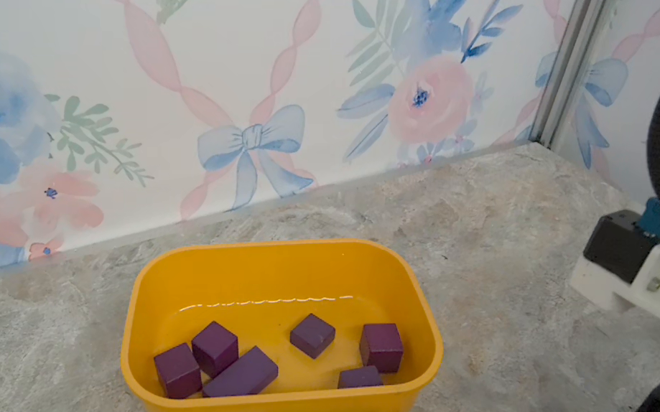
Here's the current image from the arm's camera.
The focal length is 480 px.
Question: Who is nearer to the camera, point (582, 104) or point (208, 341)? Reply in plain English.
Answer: The nearer one is point (208, 341).

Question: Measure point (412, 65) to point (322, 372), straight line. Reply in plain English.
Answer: roughly 41.3 cm

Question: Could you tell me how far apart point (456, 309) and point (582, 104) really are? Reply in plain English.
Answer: It's about 47.0 cm.

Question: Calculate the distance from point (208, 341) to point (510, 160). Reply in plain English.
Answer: Around 53.8 cm, point to point.

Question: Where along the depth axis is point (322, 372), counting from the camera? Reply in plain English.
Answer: It's 41.6 cm away.

